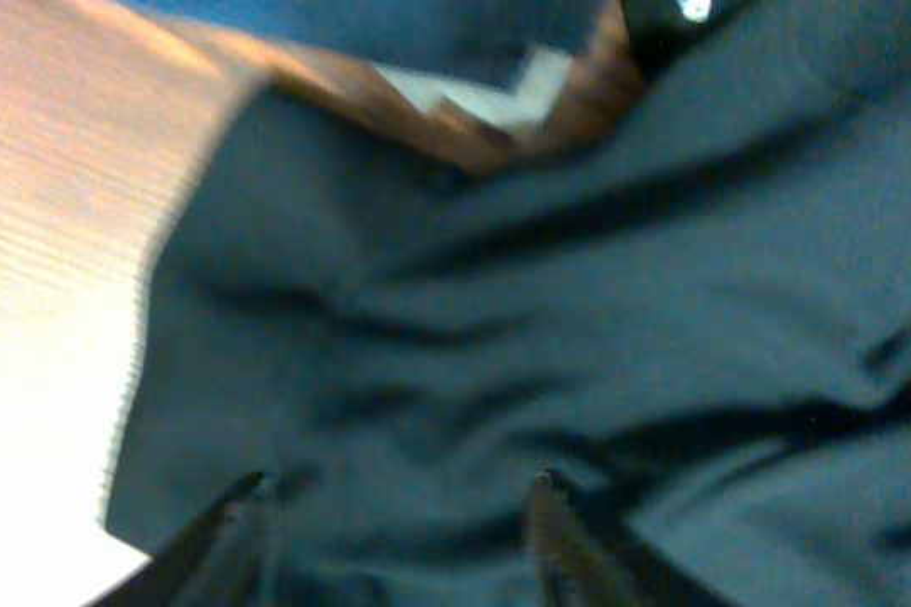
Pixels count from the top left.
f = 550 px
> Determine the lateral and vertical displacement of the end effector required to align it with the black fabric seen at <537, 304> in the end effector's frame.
Right 52 millimetres, down 22 millimetres.
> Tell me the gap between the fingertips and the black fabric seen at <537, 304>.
134 millimetres.
